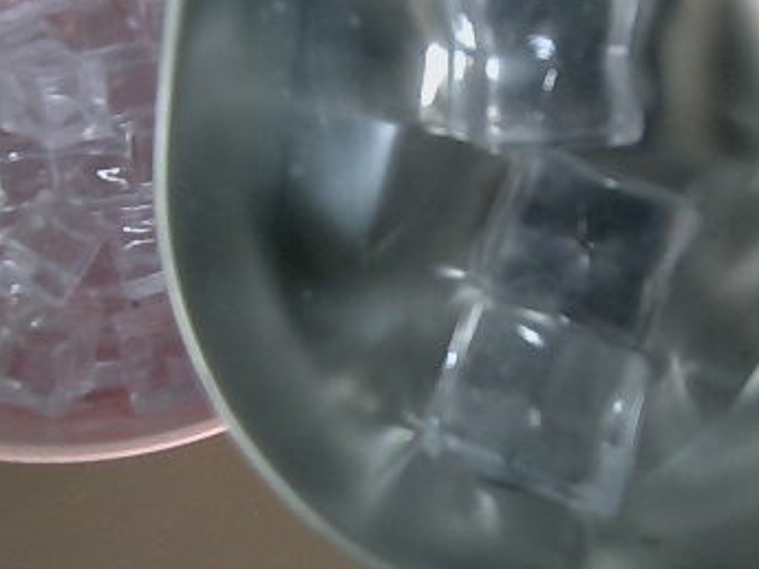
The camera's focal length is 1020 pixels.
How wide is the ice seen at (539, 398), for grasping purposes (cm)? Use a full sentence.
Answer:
The breadth of the ice seen at (539, 398) is about 2.5 cm.
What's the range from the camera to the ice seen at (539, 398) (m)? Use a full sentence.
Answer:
In camera coordinates, the ice seen at (539, 398) has a depth of 0.127 m.
